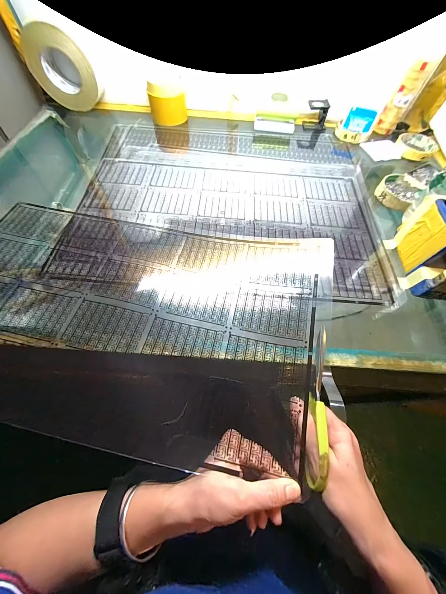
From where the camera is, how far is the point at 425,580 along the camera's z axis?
0.18m

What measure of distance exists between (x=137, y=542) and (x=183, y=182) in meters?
0.51

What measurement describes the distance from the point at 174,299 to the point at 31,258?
23.0cm

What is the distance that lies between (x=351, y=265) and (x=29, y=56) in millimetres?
789

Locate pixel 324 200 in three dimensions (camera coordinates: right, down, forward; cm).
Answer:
(19.7, -18.8, 42.0)

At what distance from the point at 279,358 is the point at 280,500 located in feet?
0.43

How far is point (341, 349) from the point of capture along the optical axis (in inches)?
11.20

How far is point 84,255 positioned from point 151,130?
0.39 m

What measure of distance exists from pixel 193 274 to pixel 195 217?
0.12m

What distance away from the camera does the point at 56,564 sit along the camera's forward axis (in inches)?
7.60

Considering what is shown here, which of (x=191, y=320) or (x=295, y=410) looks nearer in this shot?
(x=295, y=410)

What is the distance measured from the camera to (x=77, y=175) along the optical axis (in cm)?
69.4

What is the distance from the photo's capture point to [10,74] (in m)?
0.62

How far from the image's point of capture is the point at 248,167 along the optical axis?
0.46 metres

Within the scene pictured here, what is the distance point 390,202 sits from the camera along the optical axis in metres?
0.41

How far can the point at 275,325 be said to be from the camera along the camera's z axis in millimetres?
284

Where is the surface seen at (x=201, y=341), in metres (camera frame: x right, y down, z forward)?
(-0.027, 0.057, 0.277)

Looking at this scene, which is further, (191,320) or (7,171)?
(7,171)

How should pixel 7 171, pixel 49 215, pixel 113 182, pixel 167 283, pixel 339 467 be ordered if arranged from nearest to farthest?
1. pixel 339 467
2. pixel 167 283
3. pixel 49 215
4. pixel 113 182
5. pixel 7 171

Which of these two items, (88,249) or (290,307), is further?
(88,249)

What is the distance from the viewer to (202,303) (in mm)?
302

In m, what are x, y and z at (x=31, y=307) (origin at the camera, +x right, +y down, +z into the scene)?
(-0.255, 0.013, 0.289)

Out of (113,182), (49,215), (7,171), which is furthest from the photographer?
(7,171)
